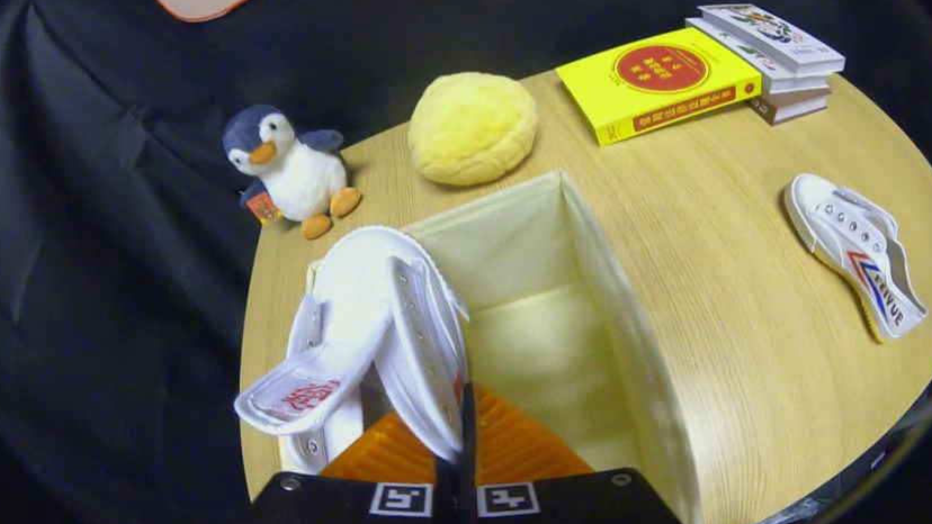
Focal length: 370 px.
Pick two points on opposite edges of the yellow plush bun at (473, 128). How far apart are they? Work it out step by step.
Actual span ≈ 15.0 cm
Edge pixels: (409, 128), (536, 128)
Span in the image = 536 − 409 = 127 px
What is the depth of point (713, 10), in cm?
39.6
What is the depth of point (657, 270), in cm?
32.3
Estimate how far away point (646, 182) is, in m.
0.38
